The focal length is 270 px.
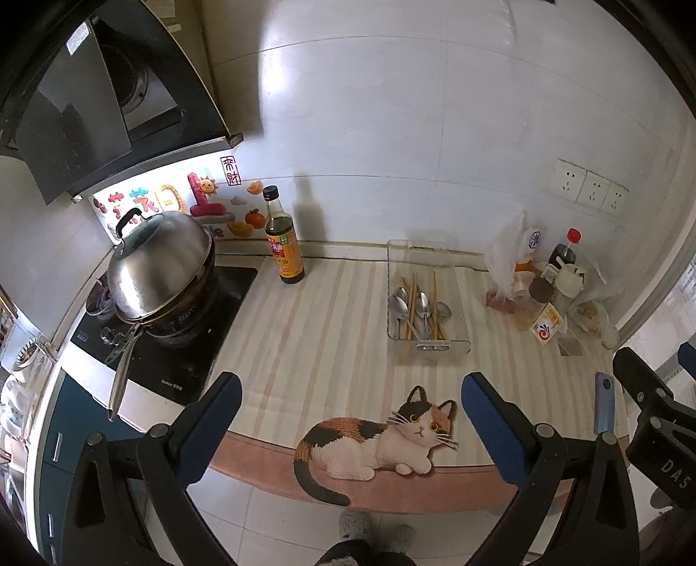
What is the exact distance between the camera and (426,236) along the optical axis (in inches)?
23.91

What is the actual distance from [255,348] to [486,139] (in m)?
0.623

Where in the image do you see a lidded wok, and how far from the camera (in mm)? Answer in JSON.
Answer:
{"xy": [158, 264], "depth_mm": 411}

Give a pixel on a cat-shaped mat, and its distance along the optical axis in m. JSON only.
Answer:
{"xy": [374, 438], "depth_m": 0.404}

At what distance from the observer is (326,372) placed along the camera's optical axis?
0.490 metres

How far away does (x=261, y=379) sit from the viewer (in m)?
0.480

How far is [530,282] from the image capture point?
484 millimetres

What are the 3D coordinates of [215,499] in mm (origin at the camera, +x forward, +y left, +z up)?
(865, 639, -956)

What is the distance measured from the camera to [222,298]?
2.031 feet

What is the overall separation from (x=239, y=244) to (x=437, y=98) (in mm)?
613

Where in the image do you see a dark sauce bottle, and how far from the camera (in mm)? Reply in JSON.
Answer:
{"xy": [282, 237], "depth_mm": 530}

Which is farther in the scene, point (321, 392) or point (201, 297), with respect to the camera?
point (201, 297)

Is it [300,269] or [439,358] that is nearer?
[439,358]

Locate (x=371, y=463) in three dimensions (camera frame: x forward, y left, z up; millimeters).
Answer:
(374, -33, -272)

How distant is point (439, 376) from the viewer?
1.544 ft

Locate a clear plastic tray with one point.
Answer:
[429, 347]

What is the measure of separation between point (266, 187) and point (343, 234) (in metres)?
0.229

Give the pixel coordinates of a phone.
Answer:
[605,402]

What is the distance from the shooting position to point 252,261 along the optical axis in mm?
698

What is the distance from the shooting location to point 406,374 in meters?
0.479

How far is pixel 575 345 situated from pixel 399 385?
45.2cm

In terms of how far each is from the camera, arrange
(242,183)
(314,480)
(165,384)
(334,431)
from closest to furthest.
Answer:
(314,480)
(334,431)
(165,384)
(242,183)
